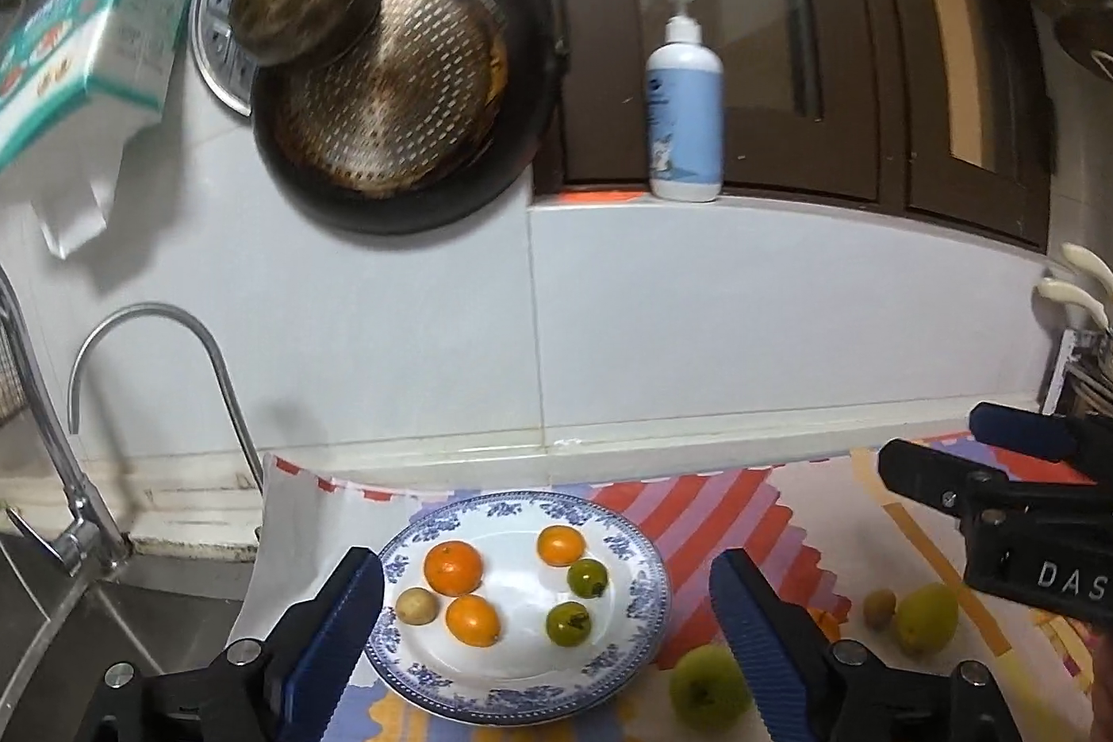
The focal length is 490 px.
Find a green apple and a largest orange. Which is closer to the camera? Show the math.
Green apple: pixel (706, 687), depth ≈ 21.7 cm
Largest orange: pixel (453, 569), depth ≈ 32.1 cm
Compare the depths: 21.7 < 32.1
Closer: green apple
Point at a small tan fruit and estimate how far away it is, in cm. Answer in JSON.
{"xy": [416, 605], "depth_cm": 30.1}
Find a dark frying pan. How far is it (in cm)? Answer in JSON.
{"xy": [393, 92], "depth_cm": 24.7}
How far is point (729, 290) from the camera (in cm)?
36.9
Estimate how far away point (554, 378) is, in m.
0.401
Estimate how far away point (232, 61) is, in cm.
24.2
